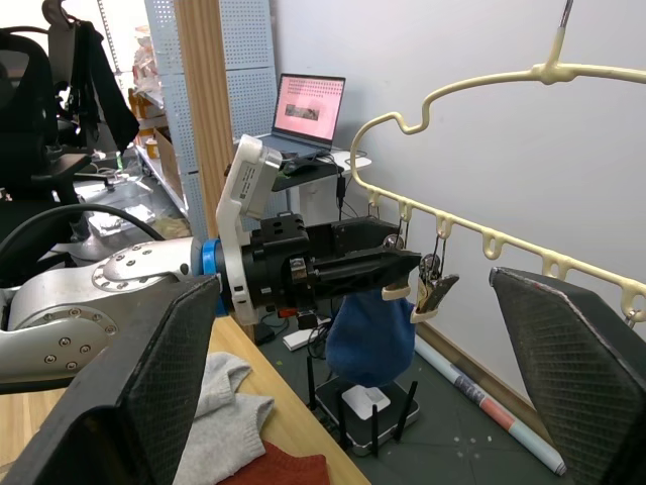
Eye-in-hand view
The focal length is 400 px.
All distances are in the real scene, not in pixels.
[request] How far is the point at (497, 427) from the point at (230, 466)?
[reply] about 995 mm
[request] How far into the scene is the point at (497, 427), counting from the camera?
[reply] about 1096 mm
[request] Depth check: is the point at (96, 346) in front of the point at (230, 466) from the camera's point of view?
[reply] yes
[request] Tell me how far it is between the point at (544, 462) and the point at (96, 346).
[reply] about 1173 mm
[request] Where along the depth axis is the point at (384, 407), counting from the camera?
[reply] about 1080 mm
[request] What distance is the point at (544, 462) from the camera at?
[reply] about 1005 mm
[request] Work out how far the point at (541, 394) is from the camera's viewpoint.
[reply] about 83 mm
